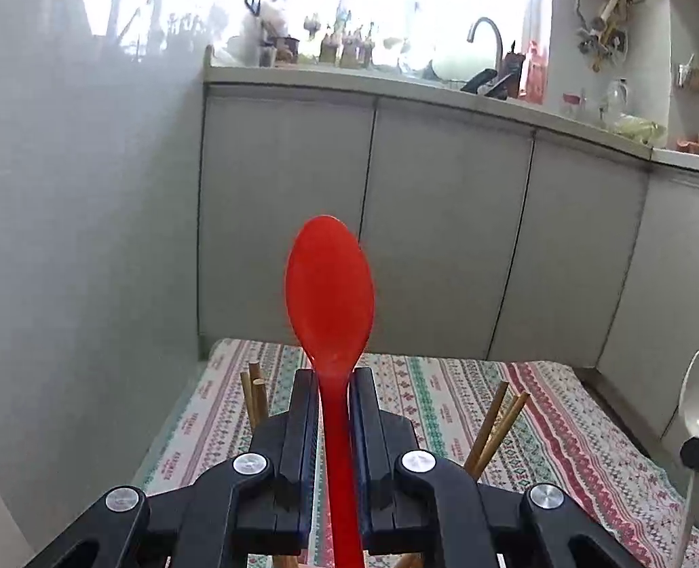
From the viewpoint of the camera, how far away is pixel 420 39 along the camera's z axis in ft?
4.726

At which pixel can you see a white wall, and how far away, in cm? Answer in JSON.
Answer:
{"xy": [43, 157], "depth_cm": 37.2}

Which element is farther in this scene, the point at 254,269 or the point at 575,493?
the point at 254,269

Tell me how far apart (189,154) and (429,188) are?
1.859ft

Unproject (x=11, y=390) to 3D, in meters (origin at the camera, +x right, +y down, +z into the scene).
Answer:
(-0.384, 0.125, 0.349)

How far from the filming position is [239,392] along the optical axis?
0.512m

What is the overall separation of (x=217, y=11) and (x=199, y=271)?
67.3cm

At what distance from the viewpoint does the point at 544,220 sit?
39.45 inches

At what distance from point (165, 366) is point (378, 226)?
1.957 feet

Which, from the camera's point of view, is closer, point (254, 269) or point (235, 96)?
point (235, 96)

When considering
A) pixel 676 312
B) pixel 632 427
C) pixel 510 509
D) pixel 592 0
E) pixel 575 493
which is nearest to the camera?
pixel 510 509

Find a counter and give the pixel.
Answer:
(416, 79)

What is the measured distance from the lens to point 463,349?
3.696 ft

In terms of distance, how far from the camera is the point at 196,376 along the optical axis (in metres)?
1.058

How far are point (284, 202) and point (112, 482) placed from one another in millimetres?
722

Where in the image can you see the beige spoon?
[695,395]

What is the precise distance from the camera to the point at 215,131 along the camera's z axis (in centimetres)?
91.4

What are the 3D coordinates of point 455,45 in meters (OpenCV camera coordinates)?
(0.343, -0.756, 1.146)

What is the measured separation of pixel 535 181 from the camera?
3.171 ft

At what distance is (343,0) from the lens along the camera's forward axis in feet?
4.586

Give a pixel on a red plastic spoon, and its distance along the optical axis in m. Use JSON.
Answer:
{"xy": [329, 286], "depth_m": 0.135}
